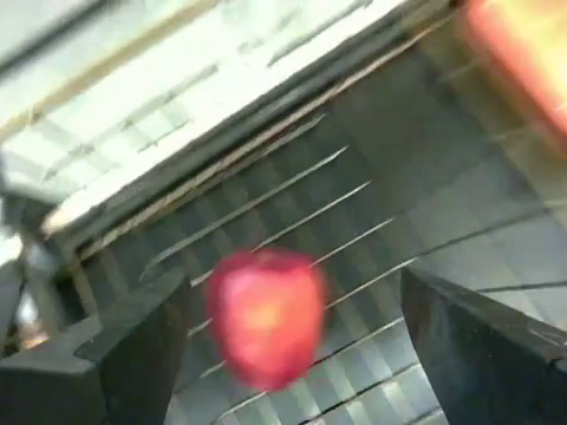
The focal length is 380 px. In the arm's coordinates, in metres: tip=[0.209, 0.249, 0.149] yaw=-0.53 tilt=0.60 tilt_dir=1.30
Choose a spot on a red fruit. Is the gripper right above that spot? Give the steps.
Red fruit: at (266, 283)
Going straight down, the gripper lands at: (315, 293)
Offset right in the image: about -0.024 m
Offset up in the image: about 0.004 m
Image right, in the arm's axes = (cos(yaw), sin(yaw)) = (cos(-0.53), sin(-0.53)) = (0.863, -0.506)
Image up, in the arm's axes = (-sin(yaw), cos(yaw)) = (0.506, 0.863)
Move = offset right * image right + offset up * image up = -0.024 * (0.863, -0.506) + 0.004 * (0.506, 0.863) = (-0.019, 0.016) m
New position = tip + move = (0.209, 0.249) + (-0.019, 0.016) = (0.190, 0.265) m
Distance to move = sqrt((-0.019)^2 + 0.016^2) = 0.025 m
Lined up (within 0.02 m)? 0.025 >= 0.02, so no
